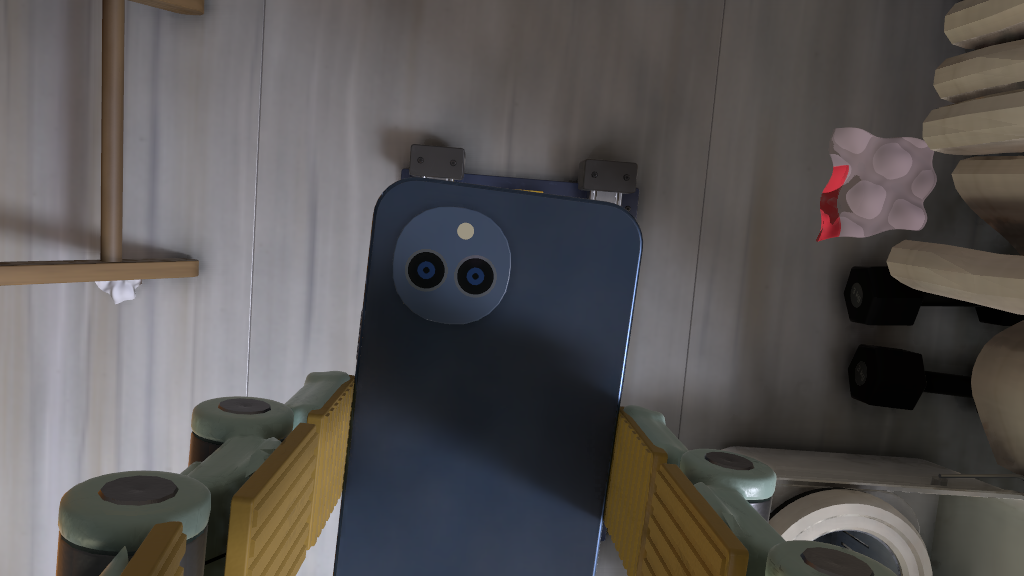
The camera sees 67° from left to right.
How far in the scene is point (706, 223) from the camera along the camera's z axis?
1.080 m

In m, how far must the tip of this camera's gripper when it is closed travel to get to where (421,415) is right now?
0.025

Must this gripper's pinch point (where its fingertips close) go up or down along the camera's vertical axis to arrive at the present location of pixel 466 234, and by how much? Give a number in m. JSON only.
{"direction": "up", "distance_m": 0.061}

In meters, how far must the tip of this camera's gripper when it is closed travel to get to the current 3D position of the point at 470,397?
0.023

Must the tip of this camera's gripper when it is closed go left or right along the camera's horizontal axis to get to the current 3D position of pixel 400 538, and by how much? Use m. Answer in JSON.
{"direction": "left", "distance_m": 0.023}

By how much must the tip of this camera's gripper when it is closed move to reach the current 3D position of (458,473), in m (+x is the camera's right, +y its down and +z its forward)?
(-0.007, 0.004, 0.017)

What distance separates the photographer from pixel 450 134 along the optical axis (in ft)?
3.451

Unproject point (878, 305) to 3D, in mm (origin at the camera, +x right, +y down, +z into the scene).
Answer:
(482, 23, 1017)

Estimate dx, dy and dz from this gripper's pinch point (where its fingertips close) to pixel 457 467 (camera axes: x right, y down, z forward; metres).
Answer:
(-0.007, 0.002, 0.016)

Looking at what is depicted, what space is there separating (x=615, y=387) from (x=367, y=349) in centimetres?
6.8

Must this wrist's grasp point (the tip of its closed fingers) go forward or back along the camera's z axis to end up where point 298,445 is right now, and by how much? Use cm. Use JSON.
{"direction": "back", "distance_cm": 4.3}

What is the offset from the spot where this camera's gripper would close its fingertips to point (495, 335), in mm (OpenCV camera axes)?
(3, -34, 13)

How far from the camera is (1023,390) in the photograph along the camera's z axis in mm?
918

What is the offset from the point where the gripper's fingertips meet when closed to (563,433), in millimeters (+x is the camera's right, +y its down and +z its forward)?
(22, -7, 17)

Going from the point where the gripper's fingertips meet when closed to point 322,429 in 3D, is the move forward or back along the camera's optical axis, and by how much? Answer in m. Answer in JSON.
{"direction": "back", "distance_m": 0.021}

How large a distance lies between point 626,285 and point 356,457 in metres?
0.086

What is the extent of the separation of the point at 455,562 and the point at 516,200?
3.96 inches

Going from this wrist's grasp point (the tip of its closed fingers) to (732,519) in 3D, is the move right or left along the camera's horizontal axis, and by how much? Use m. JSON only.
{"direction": "right", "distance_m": 0.049}

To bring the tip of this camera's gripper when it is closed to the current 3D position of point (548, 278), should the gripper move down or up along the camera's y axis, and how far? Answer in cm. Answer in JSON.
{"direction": "up", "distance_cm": 4.9}

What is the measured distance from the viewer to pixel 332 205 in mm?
1056
